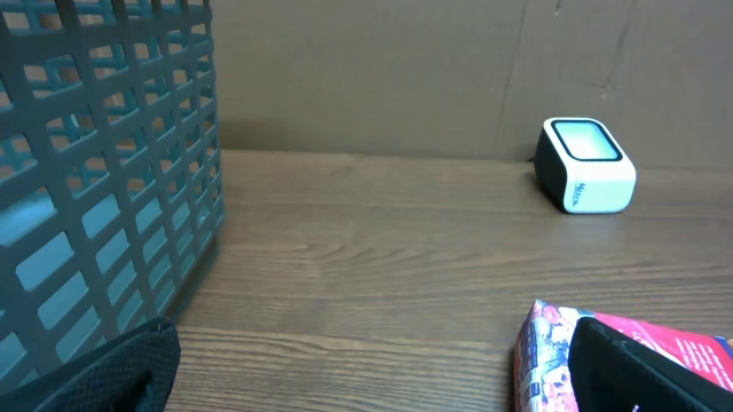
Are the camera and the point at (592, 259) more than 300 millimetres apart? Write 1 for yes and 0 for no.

1

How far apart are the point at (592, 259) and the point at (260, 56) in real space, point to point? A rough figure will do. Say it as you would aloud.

Five hundred twenty-nine millimetres

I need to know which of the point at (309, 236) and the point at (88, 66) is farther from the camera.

The point at (309, 236)

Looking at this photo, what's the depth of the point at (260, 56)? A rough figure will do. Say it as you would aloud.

Five hundred seventy-three millimetres

